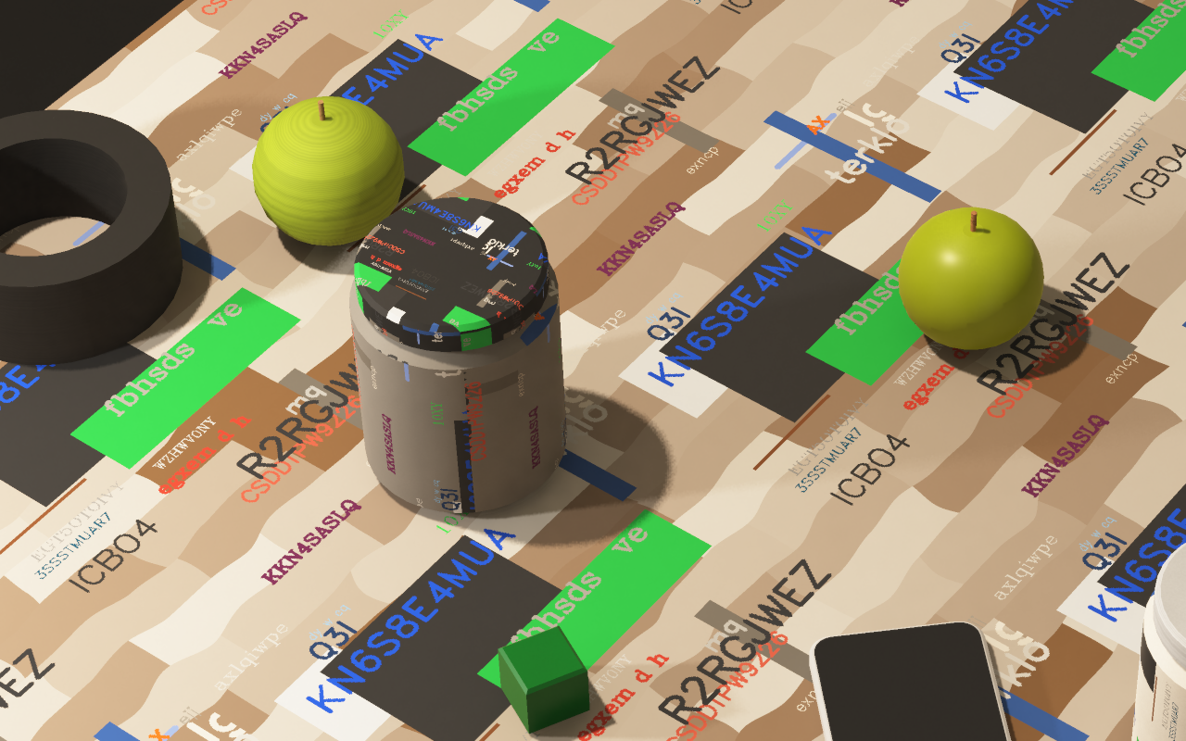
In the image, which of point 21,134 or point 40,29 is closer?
point 21,134

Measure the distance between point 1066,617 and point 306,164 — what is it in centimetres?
39.3

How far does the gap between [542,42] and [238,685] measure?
0.411m

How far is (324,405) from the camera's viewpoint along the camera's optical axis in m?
1.715

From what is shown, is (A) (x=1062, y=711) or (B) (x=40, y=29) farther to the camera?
(B) (x=40, y=29)

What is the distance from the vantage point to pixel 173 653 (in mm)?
1619

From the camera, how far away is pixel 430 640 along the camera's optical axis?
1620 millimetres

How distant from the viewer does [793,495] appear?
166.9 cm

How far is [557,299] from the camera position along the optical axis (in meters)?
1.625

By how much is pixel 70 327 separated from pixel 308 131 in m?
0.135

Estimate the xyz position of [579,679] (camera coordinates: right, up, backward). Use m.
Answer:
(-0.005, -0.123, -1.573)

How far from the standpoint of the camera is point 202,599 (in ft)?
5.379

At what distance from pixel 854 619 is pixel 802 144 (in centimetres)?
28.8

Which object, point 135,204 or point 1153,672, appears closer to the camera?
point 1153,672

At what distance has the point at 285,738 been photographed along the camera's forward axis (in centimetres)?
158.6

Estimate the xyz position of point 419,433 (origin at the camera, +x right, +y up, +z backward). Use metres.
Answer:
(-0.071, -0.026, -1.630)

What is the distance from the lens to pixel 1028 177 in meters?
1.801
